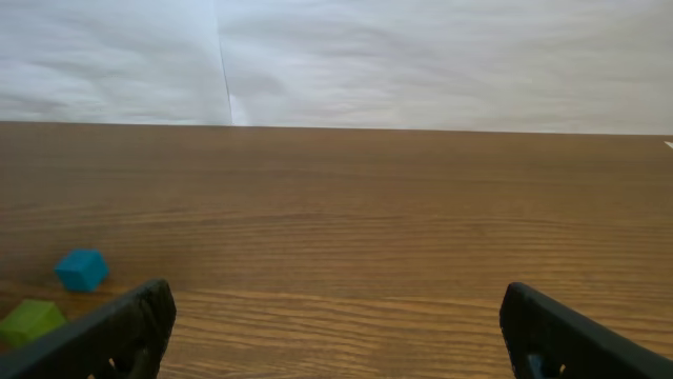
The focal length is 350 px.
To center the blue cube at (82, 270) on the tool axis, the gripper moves 23 centimeters to the left and 13 centimeters down.
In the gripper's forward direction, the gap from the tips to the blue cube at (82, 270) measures 16 centimeters.
